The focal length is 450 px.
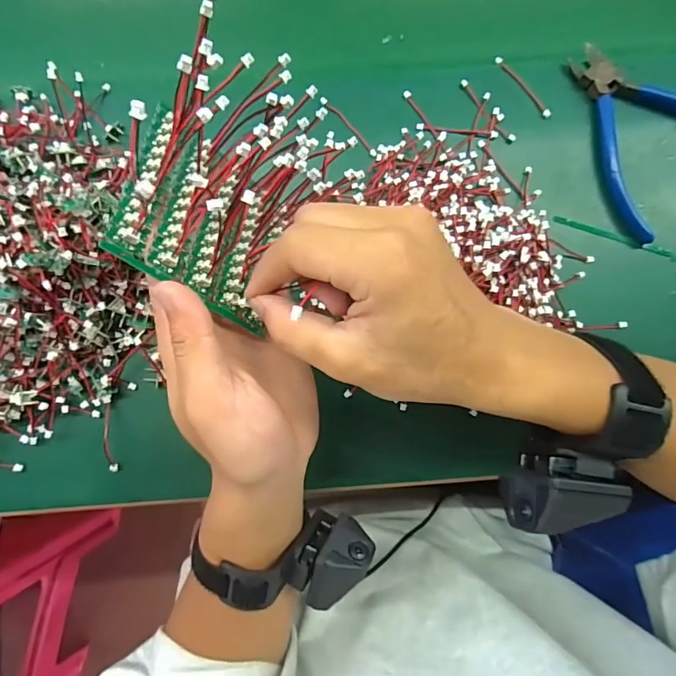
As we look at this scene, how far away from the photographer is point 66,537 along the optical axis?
34.35 inches

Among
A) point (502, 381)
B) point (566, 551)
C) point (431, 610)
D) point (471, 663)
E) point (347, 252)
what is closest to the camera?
point (347, 252)

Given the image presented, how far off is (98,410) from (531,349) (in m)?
0.280

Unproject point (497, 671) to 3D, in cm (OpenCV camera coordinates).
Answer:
(9.3, 19.3, 26.4)

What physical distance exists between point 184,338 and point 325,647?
11.32 inches

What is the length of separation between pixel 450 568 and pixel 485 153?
30.6cm

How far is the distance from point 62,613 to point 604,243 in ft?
3.577

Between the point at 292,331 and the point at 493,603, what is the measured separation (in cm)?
23.7

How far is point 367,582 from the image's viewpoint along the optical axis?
1.247ft

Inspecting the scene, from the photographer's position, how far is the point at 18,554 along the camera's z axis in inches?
31.23

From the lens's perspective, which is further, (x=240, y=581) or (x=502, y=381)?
(x=240, y=581)

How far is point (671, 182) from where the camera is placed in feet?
1.102

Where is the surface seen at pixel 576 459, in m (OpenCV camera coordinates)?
(0.116, 0.059, 0.220)

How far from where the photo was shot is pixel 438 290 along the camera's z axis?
0.553 ft

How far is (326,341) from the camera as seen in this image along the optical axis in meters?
0.188

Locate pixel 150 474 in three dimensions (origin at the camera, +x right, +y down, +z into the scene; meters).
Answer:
(-0.132, 0.096, 0.325)

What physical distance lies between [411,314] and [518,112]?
0.812 feet

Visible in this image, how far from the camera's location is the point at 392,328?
169 millimetres

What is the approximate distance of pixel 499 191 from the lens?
1.060 ft

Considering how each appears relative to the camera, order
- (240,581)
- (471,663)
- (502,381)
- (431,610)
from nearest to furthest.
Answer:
(502,381) → (240,581) → (471,663) → (431,610)

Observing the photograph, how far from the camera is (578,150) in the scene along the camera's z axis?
33.2 cm

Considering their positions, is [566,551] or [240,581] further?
[566,551]

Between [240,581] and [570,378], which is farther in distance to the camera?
[240,581]
